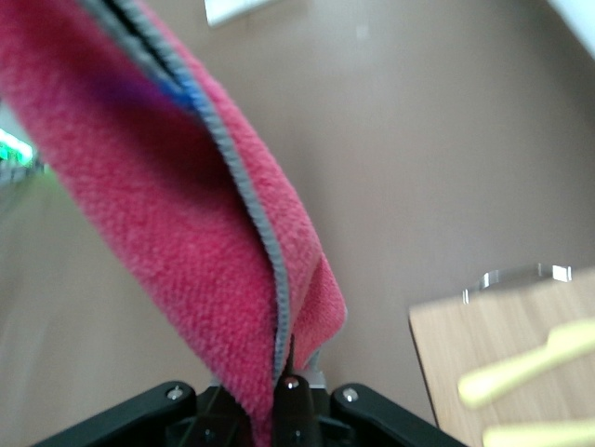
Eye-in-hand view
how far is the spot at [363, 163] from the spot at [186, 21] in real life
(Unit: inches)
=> Somewhere around 24 in.
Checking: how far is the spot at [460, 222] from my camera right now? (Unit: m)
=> Depth: 0.44 m.
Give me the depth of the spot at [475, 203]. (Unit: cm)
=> Approximately 45 cm.
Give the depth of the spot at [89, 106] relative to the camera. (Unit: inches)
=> It's 3 in away.
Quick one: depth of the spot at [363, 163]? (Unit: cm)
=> Approximately 52 cm.
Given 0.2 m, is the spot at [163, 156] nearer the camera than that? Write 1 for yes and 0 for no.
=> 1
